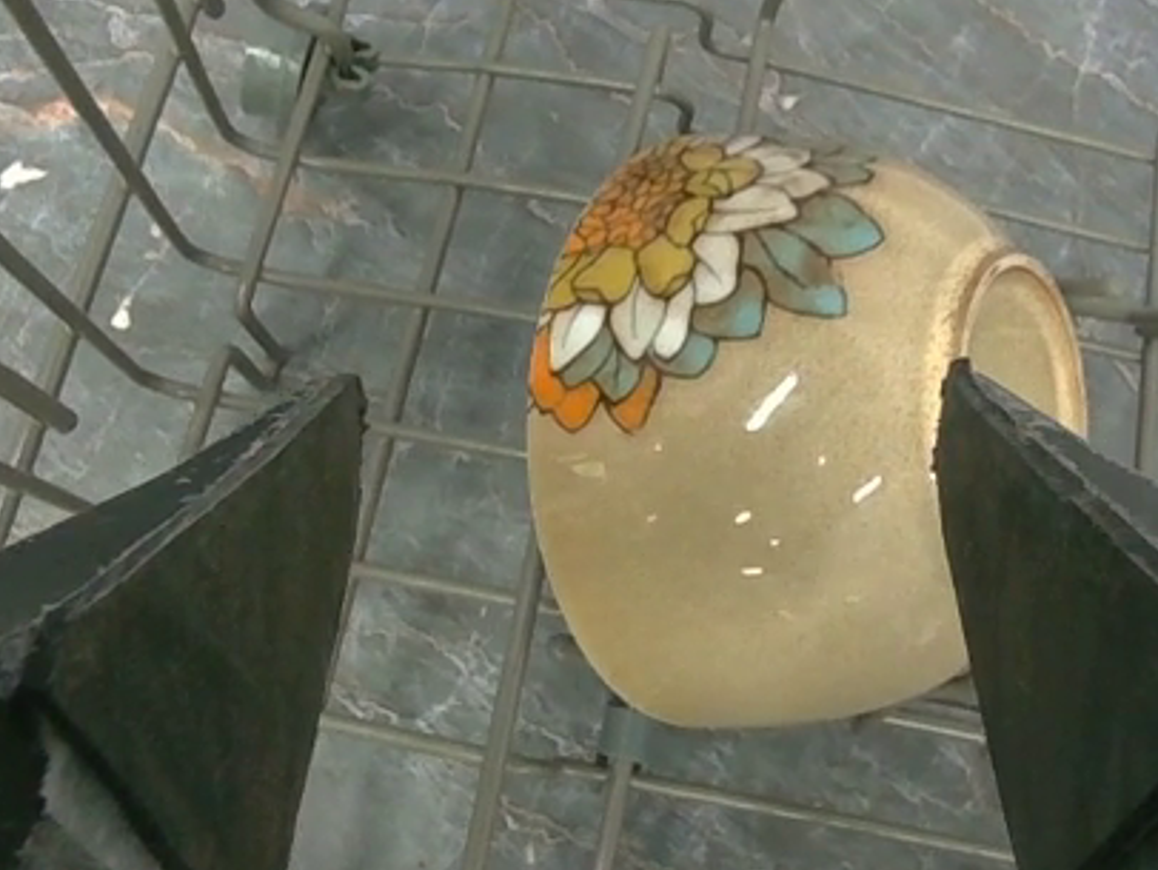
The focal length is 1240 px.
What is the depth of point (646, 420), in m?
0.192
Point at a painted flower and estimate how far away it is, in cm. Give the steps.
Location: (723, 226)
Edge pixels: (532, 352), (867, 163)
Size in pixels = √((867 - 532)² + (352 - 163)²) = 385 px
Physical size ≈ 6.5 cm
Distance = focal length · physical size / size in pixels = 1240 · 6.5 / 385 = 20.9 cm
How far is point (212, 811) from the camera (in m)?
0.099
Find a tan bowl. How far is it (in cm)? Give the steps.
Location: (780, 278)
Edge pixels: (807, 146), (807, 720)
Size in pixels = 720 - 146 = 574 px
Physical size ≈ 9.7 cm
Distance = focal length · physical size / size in pixels = 1240 · 9.7 / 574 = 21.0 cm
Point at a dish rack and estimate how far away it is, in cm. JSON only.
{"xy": [278, 58], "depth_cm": 29.6}
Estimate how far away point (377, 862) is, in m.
0.273
